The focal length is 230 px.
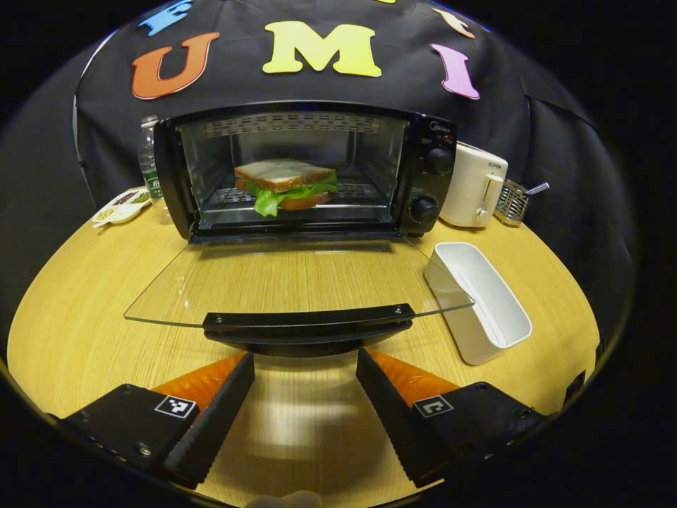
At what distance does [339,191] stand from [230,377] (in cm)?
29.0

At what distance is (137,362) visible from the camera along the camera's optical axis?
0.420 feet

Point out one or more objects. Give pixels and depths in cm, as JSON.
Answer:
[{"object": "toaster", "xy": [472, 193], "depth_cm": 31.5}, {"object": "white tray", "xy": [480, 300], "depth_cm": 22.6}, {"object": "small dish", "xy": [119, 207], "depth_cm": 32.1}, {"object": "bottle", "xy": [147, 159], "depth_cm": 23.2}, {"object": "sandwich", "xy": [285, 185], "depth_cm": 24.3}, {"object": "door handle", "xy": [307, 320], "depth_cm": 12.2}]

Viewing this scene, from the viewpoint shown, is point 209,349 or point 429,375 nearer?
point 429,375

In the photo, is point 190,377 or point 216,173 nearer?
point 190,377

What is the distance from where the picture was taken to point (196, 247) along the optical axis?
274mm

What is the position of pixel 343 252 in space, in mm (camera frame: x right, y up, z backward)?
(7, 3, -292)

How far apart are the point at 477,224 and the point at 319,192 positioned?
0.996 feet

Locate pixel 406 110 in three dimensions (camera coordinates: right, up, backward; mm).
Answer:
(82, 179, -193)

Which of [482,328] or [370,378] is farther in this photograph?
[482,328]

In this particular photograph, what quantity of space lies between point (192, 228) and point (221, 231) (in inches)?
1.62

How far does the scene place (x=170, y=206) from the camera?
217mm

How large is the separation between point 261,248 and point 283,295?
0.093 metres

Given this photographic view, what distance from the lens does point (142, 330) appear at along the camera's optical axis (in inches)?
6.25

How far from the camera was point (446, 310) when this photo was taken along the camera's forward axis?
7.60 inches

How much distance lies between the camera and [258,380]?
0.149 metres

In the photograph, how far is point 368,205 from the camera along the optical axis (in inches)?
11.25

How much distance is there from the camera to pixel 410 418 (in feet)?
0.208
